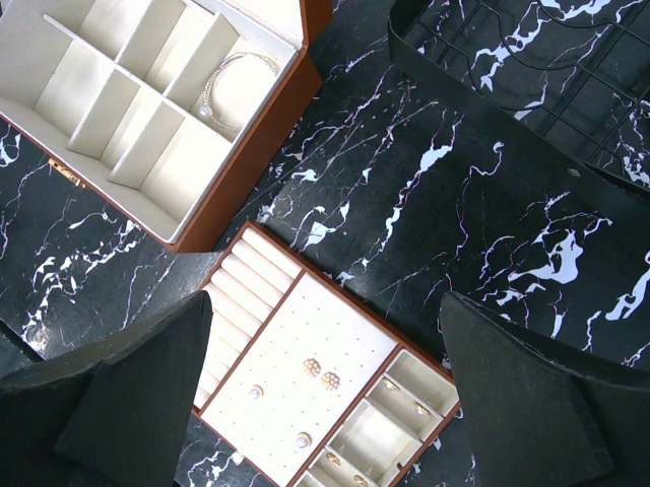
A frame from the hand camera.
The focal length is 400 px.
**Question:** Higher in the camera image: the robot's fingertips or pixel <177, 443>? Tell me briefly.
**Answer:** In the camera image, the robot's fingertips appear higher than pixel <177, 443>.

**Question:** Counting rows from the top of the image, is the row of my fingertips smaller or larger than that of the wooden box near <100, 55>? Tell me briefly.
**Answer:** The row number is larger for the fingertips.

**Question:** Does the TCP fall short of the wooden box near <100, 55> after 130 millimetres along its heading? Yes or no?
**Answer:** yes

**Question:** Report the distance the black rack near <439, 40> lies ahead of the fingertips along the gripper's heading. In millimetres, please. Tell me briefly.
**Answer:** Still 244 millimetres.

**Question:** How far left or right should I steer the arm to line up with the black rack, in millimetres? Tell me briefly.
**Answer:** 90 millimetres to the right, roughly.

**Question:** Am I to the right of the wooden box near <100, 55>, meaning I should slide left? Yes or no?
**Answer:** yes

